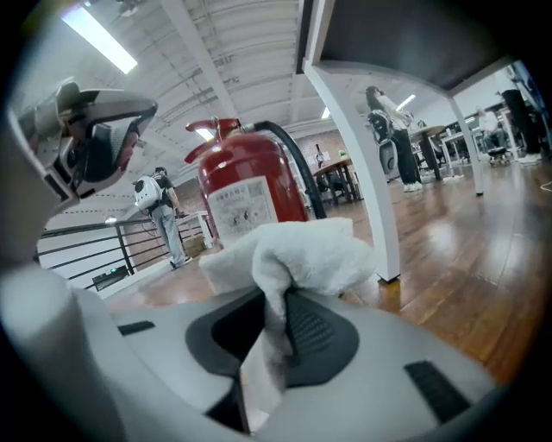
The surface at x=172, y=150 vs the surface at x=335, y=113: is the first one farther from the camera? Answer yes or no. yes
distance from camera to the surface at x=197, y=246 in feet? 8
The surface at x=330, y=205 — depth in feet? 9
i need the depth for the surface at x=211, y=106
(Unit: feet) 7
